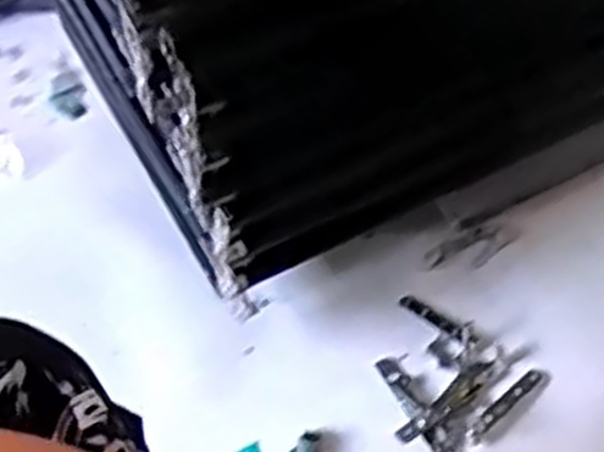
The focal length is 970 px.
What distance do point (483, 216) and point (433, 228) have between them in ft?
0.216

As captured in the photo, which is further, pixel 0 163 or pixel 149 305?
pixel 0 163

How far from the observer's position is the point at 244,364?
1084 mm

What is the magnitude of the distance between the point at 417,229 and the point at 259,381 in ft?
0.817

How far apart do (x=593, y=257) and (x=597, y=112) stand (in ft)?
0.616

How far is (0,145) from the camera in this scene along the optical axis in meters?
1.356

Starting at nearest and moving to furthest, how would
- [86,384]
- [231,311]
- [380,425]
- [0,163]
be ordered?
[86,384] → [380,425] → [231,311] → [0,163]

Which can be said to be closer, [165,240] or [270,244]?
[270,244]

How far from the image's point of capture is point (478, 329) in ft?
3.415

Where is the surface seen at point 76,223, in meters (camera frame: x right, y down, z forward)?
(-0.273, -0.003, 1.272)

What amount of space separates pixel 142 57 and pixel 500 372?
528 mm

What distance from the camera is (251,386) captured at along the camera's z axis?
1066mm

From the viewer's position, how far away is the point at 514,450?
37.81 inches

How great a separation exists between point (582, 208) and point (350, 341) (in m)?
0.328

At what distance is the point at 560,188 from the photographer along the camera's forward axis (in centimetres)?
115.6

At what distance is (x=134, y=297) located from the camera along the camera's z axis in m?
1.166

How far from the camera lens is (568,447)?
0.950 m

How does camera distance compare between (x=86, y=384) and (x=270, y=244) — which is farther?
(x=270, y=244)

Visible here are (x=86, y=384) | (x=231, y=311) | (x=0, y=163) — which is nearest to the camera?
(x=86, y=384)

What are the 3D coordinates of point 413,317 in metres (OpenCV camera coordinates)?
(0.125, 0.103, 1.084)

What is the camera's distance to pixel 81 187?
131.9 centimetres

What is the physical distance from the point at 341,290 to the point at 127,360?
0.244 metres

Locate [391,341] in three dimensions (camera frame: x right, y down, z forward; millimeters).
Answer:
(99, 128, 1068)
